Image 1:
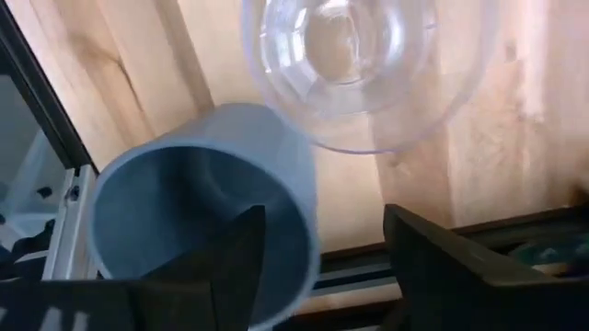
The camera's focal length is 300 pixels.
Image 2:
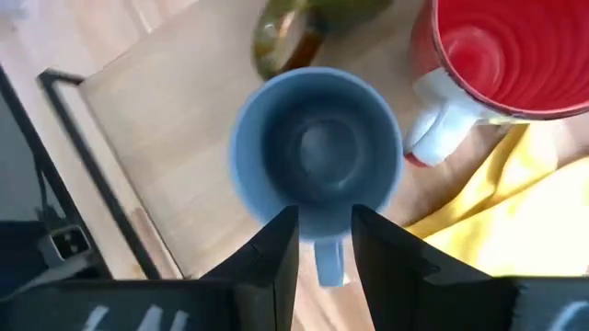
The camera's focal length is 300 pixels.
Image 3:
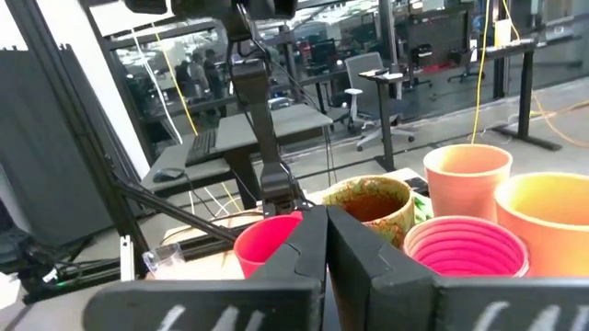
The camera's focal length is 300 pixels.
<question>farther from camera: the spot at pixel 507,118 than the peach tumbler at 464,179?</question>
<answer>yes</answer>
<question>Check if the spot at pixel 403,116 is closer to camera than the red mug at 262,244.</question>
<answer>no</answer>
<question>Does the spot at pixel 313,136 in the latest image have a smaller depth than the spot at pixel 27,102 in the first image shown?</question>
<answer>no</answer>
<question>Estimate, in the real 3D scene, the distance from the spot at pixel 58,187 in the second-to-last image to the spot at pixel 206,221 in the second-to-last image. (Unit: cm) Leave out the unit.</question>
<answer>34.2</answer>
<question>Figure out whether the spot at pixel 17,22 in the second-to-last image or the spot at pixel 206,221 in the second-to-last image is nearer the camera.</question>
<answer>spot at pixel 206,221 in the second-to-last image</answer>
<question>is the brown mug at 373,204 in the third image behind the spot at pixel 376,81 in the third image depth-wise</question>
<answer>no</answer>
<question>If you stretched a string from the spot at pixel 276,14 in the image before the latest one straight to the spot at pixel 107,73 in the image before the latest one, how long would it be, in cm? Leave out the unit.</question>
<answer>19.2</answer>
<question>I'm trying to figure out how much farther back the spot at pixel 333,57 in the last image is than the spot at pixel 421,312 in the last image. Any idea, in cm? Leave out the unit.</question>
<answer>366.7</answer>
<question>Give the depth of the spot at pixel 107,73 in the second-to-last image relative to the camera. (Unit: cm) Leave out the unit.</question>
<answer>25.9</answer>
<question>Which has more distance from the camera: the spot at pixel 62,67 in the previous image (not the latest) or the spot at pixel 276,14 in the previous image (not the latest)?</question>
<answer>spot at pixel 62,67 in the previous image (not the latest)</answer>
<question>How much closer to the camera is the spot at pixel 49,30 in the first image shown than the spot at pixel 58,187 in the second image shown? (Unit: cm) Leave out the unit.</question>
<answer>27.8</answer>
